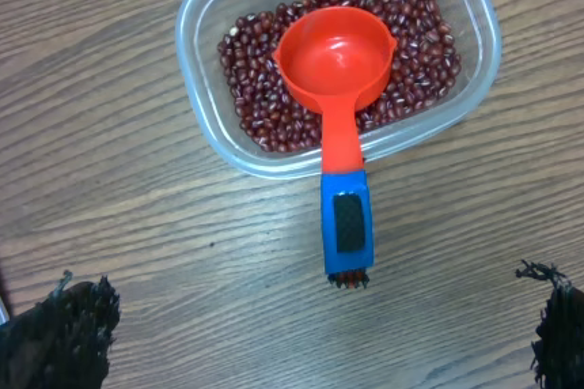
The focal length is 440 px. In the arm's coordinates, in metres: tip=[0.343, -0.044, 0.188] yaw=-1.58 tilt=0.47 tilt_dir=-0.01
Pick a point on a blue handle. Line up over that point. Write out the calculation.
Blue handle: at (347, 215)
Spot straight below the gripper: (334, 232)
Gap right in the picture ~ 0.005 m
Gap up in the picture ~ 0.007 m
Picture right, in the arm's axes = (cos(yaw), sin(yaw)) = (cos(-1.58), sin(-1.58)) = (-0.009, -1.000)
Picture up, in the arm's axes = (-sin(yaw), cos(yaw)) = (1.000, -0.009)
Move = gap right * picture right + gap up * picture up = 0.005 * (-0.009, -1.000) + 0.007 * (1.000, -0.009) = (0.007, -0.005) m
Target = tip + move = (0.343, -0.044) + (0.007, -0.005) = (0.350, -0.049) m
Distance to move = sqrt(0.007**2 + (-0.005)**2) = 0.009 m
Lined up before moving (within 0.02 m)? 0.009 < 0.02, so yes
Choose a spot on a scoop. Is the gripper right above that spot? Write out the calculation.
Scoop: at (334, 51)
Spot straight below the gripper: (334, 232)
Gap right in the picture ~ -0.001 m
Gap up in the picture ~ 0.098 m
Picture right, in the arm's axes = (cos(yaw), sin(yaw)) = (cos(-1.58), sin(-1.58)) = (-0.009, -1.000)
Picture up, in the arm's axes = (-sin(yaw), cos(yaw)) = (1.000, -0.009)
Move = gap right * picture right + gap up * picture up = -0.001 * (-0.009, -1.000) + 0.098 * (1.000, -0.009) = (0.098, 0.000) m
Target = tip + move = (0.343, -0.044) + (0.098, 0.000) = (0.441, -0.044) m
Distance to move = sqrt(0.098**2 + 0.000**2) = 0.098 m
Lined up (within 0.02 m)? 0.098 >= 0.02, so no
